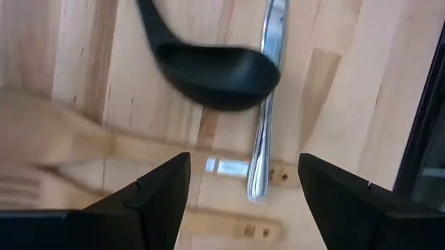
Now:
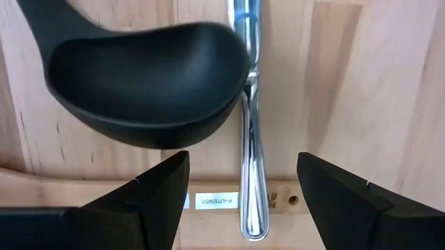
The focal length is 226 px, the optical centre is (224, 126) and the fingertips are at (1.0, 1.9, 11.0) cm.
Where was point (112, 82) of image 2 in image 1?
[184, 72]
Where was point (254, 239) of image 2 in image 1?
[256, 203]
